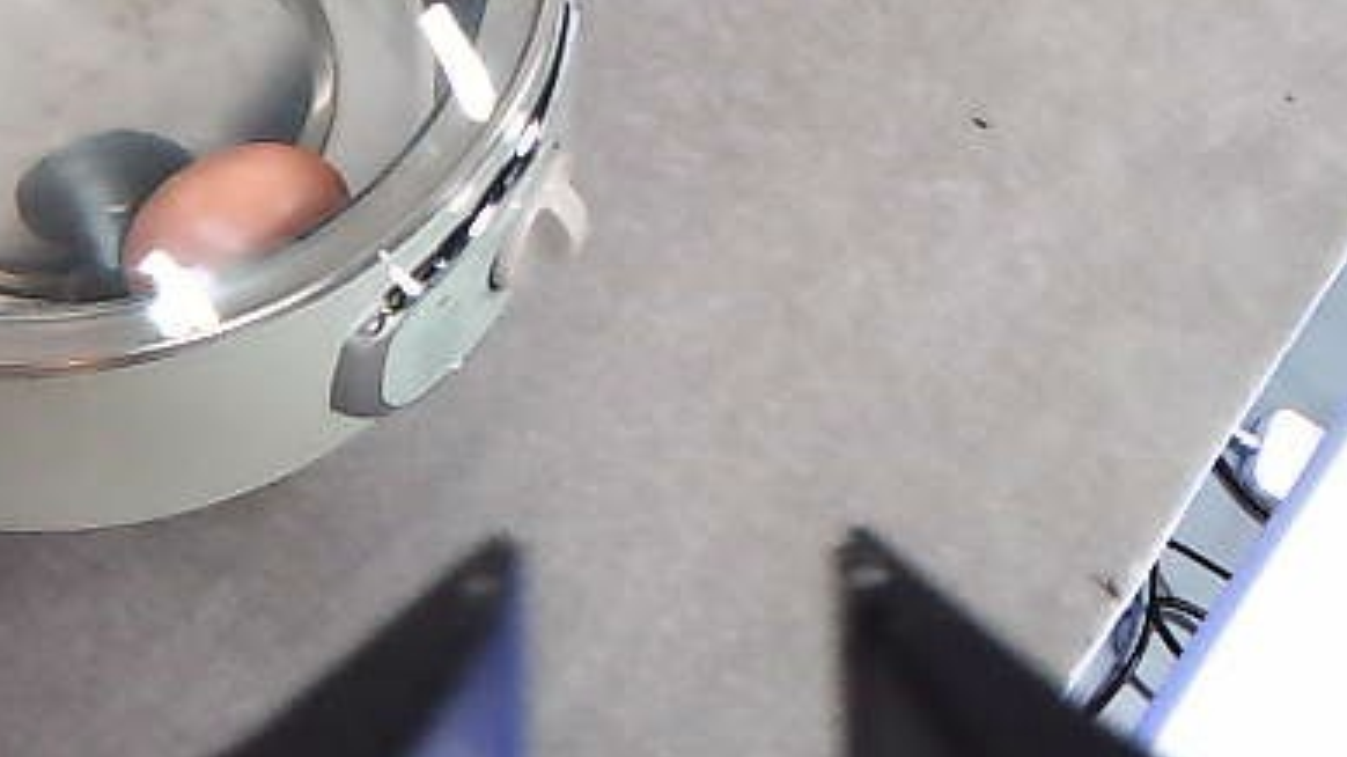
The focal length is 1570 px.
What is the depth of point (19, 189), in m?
0.428
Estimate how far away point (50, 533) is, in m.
0.393
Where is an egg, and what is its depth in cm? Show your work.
Location: (248, 196)
Opposite edges: (125, 237), (334, 173)
Size in pixels = sqrt((334 - 125)^2 + (237 - 173)^2) = 219 px
Real size: about 5.5 cm
Distance = focal length * real size / size in pixels = 1570 * 5.5 / 219 = 39.4 cm
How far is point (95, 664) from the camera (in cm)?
41.6
